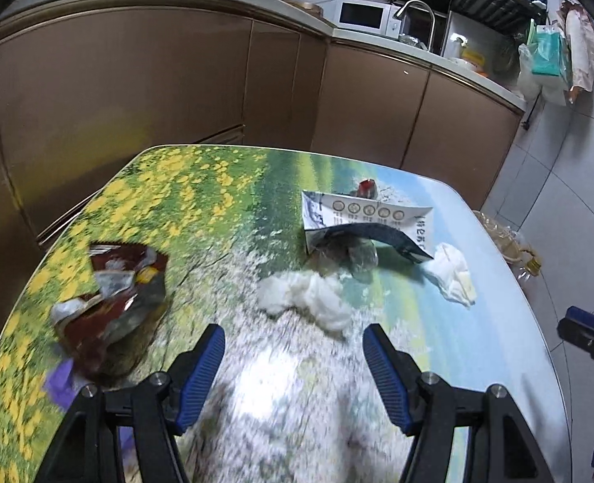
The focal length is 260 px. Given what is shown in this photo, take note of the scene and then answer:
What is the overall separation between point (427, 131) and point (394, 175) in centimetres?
76.0

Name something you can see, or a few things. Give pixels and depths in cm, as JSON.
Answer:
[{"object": "torn white carton", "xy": [364, 217], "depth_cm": 22.5}, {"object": "crumpled dark-red snack wrapper", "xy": [111, 308], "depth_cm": 11.7}, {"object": "desk", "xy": [484, 271], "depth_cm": 25.2}]

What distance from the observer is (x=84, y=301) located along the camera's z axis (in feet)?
0.478

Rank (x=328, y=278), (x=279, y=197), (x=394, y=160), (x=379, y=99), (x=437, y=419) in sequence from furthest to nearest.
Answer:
(x=394, y=160), (x=379, y=99), (x=279, y=197), (x=328, y=278), (x=437, y=419)

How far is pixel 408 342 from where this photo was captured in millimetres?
173

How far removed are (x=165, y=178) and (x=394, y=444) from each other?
0.373 meters

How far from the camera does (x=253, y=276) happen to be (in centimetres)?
20.3

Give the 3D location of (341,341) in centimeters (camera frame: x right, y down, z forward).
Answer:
(3.1, 7.0, 16.8)

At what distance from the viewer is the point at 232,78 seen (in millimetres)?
506

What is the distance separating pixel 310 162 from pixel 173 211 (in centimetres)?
22.0

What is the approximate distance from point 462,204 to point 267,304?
0.385m

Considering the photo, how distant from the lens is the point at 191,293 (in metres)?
0.181

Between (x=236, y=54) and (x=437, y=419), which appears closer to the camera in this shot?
(x=437, y=419)

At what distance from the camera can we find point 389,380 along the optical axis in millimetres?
77

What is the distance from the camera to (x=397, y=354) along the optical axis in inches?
3.37

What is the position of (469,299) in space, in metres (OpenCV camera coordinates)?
(0.174, 0.055, 0.209)

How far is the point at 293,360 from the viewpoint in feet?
0.503

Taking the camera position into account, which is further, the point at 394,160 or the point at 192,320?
the point at 394,160
